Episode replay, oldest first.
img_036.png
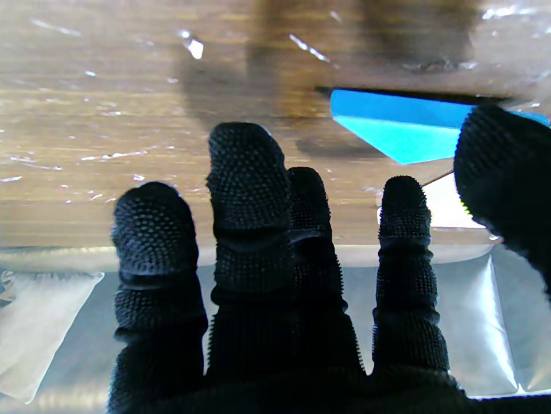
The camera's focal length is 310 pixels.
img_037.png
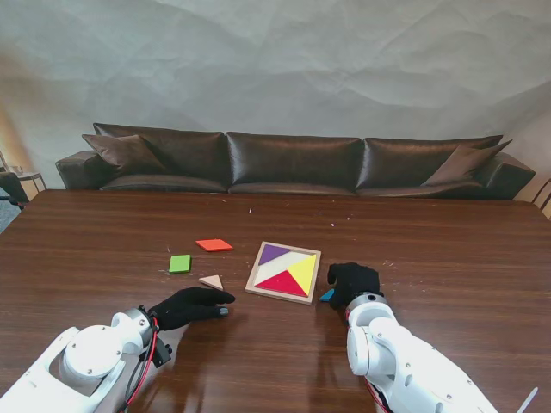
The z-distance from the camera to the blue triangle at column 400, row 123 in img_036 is 0.086 meters.
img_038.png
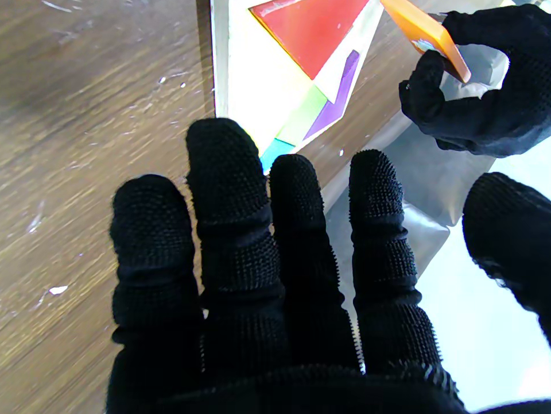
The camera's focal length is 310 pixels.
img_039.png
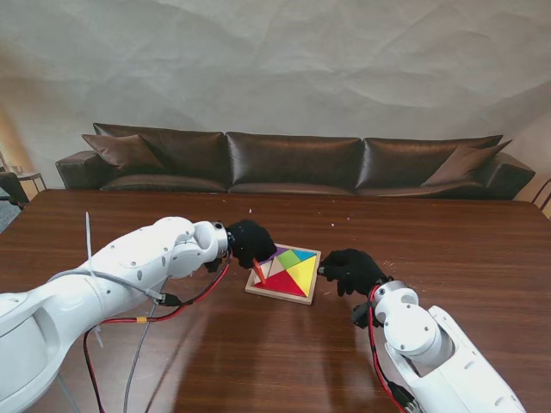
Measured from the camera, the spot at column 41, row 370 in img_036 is 0.427 meters away.
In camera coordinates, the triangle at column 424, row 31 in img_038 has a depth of 0.191 meters.
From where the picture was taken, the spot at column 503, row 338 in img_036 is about 0.448 meters away.
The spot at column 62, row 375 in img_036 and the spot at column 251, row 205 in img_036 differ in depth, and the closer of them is the spot at column 251, row 205 in img_036.
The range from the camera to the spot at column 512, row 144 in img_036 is 0.059 meters.
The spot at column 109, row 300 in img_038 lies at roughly 0.241 meters from the camera.
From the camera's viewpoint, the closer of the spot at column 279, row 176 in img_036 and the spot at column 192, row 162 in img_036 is the spot at column 279, row 176 in img_036.
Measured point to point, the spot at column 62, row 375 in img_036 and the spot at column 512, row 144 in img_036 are 0.537 meters apart.
